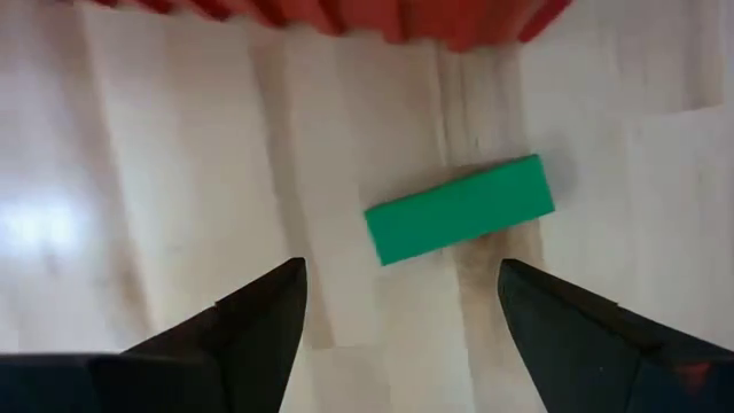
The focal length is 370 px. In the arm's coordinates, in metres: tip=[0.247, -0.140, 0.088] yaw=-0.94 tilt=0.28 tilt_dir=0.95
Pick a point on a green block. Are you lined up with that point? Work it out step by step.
Green block: at (498, 199)
Spot straight below the gripper: (405, 235)
Error right in the picture: about 0.045 m
Error up in the picture: about 0.019 m
Picture right, in the arm's axes = (cos(yaw), sin(yaw)) = (cos(-0.94), sin(-0.94)) = (0.590, -0.808)
Picture up, in the arm's axes = (-sin(yaw), cos(yaw)) = (0.808, 0.590)
Move = error right * picture right + error up * picture up = 0.045 * (0.590, -0.808) + 0.019 * (0.808, 0.590) = (0.042, -0.025) m
Target = tip + move = (0.247, -0.140) + (0.042, -0.025) = (0.289, -0.165) m
Distance to move = sqrt(0.042^2 + (-0.025)^2) = 0.049 m
Lined up (within 0.02 m)? 0.049 >= 0.02, so no
